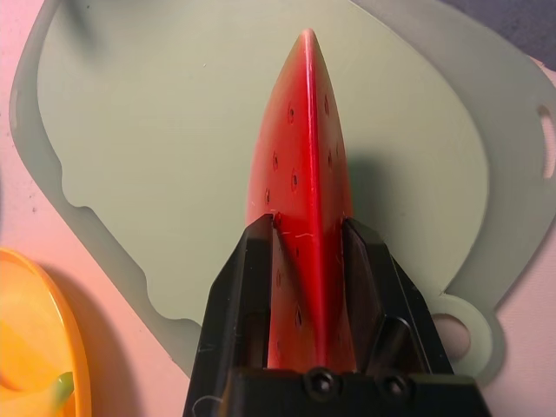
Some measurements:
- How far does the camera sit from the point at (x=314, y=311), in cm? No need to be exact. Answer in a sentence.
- The point at (x=314, y=311) appears at a camera distance of 10 cm.
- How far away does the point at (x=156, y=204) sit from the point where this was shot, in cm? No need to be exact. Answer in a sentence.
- The distance between the lens and the point at (x=156, y=204) is 20 cm.
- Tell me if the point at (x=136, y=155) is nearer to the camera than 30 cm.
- Yes.
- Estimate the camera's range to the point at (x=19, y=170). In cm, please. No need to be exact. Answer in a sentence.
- Measured from the camera, the point at (x=19, y=170) is 25 cm away.
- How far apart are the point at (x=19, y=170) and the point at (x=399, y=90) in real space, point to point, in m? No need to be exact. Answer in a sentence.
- The point at (x=19, y=170) and the point at (x=399, y=90) are 0.27 m apart.
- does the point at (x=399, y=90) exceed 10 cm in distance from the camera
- Yes.
